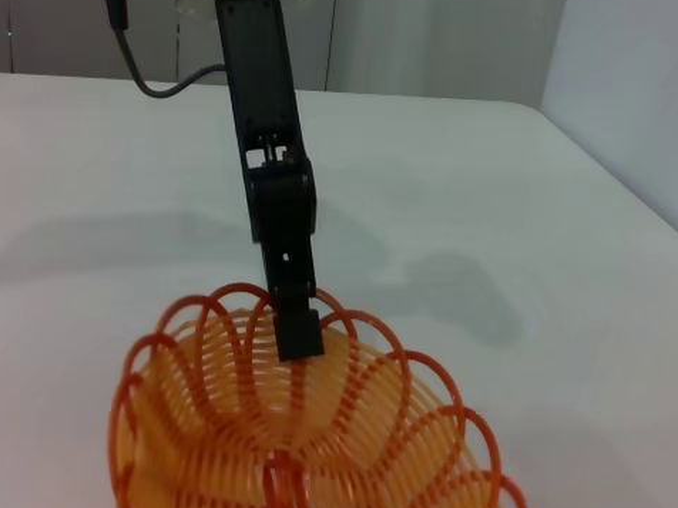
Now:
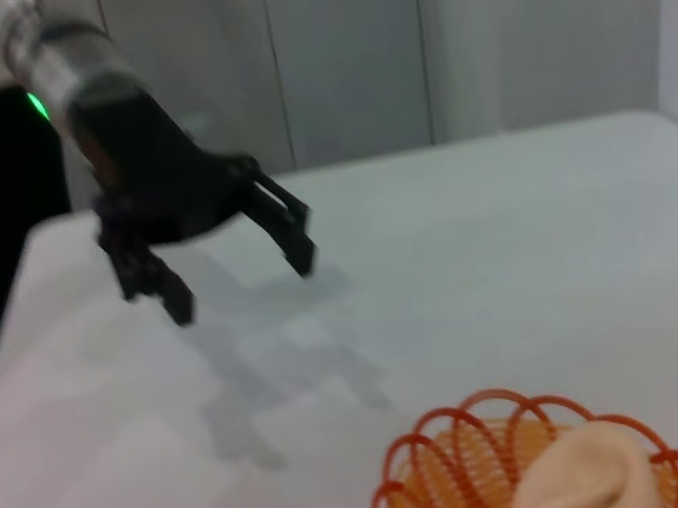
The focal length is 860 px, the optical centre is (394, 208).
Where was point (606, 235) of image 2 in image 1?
[450, 217]
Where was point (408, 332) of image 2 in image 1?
[219, 272]
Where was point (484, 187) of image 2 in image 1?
[344, 143]
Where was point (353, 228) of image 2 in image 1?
[194, 154]
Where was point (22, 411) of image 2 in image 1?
out of view
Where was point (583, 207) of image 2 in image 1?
[436, 185]
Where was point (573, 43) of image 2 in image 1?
[471, 27]
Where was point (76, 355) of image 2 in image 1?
out of view
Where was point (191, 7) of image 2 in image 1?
out of view
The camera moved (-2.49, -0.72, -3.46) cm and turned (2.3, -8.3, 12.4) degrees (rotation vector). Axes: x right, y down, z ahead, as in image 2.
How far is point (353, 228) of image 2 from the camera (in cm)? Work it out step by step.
Match in image 1: (194, 154)
Lens distortion: small
Corrected for the turn = (194, 154) rotated by (-2.3, 8.3, -12.4) degrees = (318, 219)
Shift in x = 318 - 353 = -35 px
Pixels from centre = 318 - 394 = -76 px
Depth = (focal length × move right - pixels from centre × move ahead) / shift = (860 × (-2.49) - (-76) × (-3.46)) / (-35) = (-2141.4 - 262.96) / (-35) = -2404.36 / (-35) = 68.7 cm
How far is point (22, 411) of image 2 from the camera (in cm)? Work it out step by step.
Match in image 1: out of view, so can't triangulate
Depth ≈ 50.6 cm
